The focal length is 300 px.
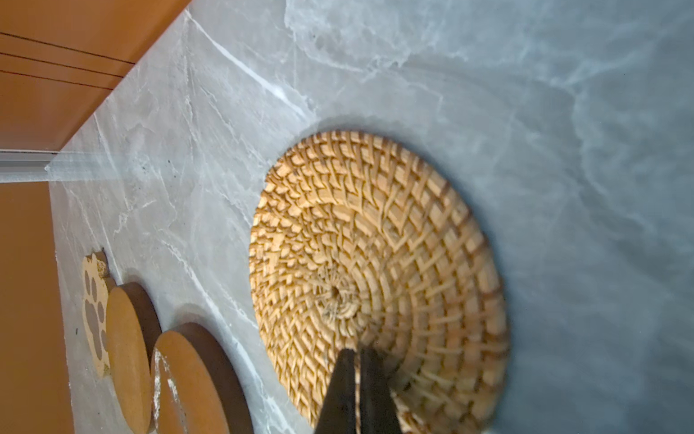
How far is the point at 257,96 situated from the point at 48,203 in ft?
2.09

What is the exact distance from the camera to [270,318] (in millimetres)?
135

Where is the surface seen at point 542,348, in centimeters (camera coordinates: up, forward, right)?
(-2.9, 7.3, 4.7)

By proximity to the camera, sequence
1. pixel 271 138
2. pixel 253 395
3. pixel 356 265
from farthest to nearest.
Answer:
pixel 253 395
pixel 271 138
pixel 356 265

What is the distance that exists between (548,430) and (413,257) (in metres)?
0.05

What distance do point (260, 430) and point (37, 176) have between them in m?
0.65

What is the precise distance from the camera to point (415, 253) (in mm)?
87

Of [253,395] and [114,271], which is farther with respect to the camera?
[114,271]

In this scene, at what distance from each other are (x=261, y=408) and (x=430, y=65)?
0.16 metres

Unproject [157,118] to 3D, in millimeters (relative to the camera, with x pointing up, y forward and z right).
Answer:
(63, 208, -128)

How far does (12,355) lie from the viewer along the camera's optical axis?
1.682ft

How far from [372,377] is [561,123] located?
0.07 m

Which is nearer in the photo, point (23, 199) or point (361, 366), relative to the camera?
point (361, 366)

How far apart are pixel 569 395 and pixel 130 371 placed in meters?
0.29

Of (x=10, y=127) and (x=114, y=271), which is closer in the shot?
(x=114, y=271)

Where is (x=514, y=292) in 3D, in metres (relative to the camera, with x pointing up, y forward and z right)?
(-0.018, 0.076, 0.042)

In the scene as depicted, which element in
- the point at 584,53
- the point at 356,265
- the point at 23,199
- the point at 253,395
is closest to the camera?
the point at 584,53

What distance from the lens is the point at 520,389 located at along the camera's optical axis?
0.08 meters

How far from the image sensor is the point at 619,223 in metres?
0.06

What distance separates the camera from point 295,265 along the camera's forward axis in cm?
12.2

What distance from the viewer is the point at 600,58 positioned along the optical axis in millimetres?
58

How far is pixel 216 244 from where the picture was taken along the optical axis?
0.17 meters

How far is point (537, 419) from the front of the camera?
0.249ft
